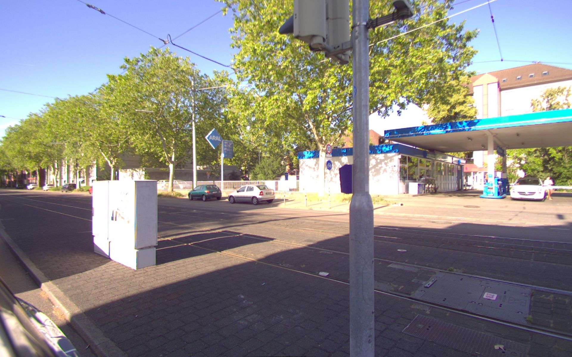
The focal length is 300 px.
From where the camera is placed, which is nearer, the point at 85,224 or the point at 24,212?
the point at 85,224

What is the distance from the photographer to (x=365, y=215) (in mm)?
13794

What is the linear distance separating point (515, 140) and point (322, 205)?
60.6 feet

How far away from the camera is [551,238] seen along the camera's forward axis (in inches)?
277

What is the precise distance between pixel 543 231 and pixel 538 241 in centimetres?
218

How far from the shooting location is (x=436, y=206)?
1694cm

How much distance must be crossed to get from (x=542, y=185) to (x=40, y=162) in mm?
83339

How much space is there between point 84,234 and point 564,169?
48.9 meters

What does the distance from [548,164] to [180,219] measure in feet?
180

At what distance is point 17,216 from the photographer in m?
13.2

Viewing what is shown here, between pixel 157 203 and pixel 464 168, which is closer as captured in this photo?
pixel 157 203

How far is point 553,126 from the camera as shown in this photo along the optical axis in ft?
61.5

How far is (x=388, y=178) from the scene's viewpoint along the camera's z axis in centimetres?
2316

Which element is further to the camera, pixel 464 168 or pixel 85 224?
pixel 464 168

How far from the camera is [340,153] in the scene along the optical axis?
85.2 ft

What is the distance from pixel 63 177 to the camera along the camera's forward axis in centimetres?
7945

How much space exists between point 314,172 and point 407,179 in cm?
809

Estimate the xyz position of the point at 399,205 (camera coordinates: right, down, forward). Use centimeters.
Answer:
(692, 161, 1739)

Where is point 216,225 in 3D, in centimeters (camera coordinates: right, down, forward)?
(-205, 147, 940)

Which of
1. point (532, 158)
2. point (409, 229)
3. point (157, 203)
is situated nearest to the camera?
point (157, 203)

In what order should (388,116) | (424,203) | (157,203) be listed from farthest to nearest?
(388,116)
(424,203)
(157,203)

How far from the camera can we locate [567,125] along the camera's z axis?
60.3 feet

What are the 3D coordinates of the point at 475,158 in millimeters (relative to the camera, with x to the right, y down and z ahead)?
(32864, -3201, 50324)
